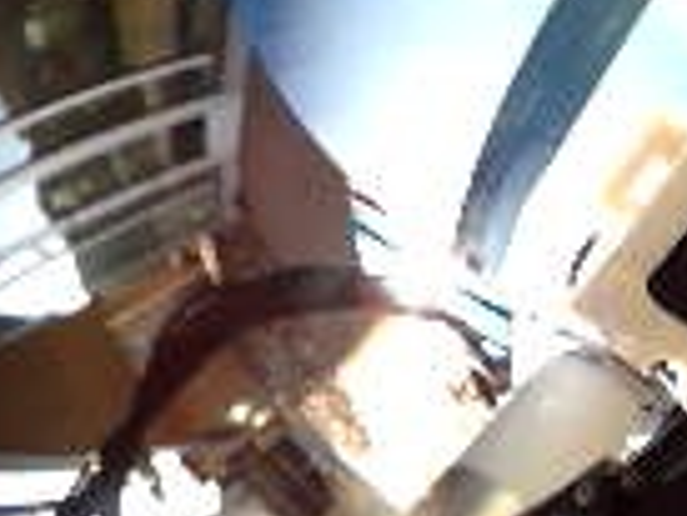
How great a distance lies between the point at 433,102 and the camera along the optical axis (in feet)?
0.624

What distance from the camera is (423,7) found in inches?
6.32

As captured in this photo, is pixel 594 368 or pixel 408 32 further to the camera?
pixel 594 368

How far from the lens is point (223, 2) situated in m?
1.934

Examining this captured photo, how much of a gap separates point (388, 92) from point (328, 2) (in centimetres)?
8.1

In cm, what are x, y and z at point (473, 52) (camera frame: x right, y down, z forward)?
(5.4, -9.3, 15.0)

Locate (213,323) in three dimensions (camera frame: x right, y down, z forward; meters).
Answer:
(-0.081, 0.041, 0.250)

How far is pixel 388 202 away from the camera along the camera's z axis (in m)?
0.287

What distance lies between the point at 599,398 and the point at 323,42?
0.312 m

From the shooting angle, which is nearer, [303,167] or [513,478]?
[513,478]

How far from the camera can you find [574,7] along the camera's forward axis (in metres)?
0.099

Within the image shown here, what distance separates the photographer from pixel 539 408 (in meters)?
0.225

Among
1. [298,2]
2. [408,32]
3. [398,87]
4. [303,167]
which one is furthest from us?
[303,167]

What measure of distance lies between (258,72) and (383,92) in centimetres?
242.0

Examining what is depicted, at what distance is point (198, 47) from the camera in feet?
8.079

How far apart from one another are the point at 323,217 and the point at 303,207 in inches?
11.10

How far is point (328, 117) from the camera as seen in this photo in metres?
0.302

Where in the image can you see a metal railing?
[7,117]
